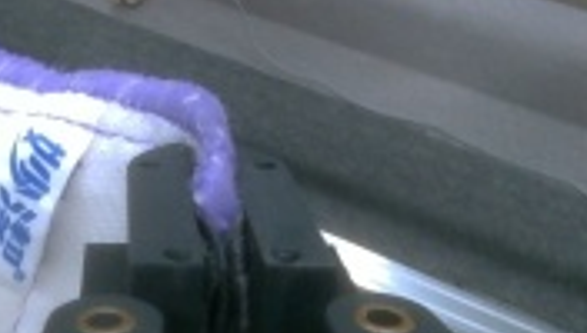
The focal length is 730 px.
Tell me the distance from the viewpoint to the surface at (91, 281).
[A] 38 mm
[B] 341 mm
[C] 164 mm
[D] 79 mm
[D] 79 mm
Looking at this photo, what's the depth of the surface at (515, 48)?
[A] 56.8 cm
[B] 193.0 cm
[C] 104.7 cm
[B] 193.0 cm
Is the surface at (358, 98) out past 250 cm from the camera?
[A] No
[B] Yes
[A] No
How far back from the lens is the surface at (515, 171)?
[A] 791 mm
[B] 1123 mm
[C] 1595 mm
[C] 1595 mm
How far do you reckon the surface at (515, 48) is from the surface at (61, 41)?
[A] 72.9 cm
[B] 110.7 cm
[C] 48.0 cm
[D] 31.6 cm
[B] 110.7 cm
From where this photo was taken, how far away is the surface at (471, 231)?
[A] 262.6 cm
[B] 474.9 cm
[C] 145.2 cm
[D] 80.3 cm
[C] 145.2 cm
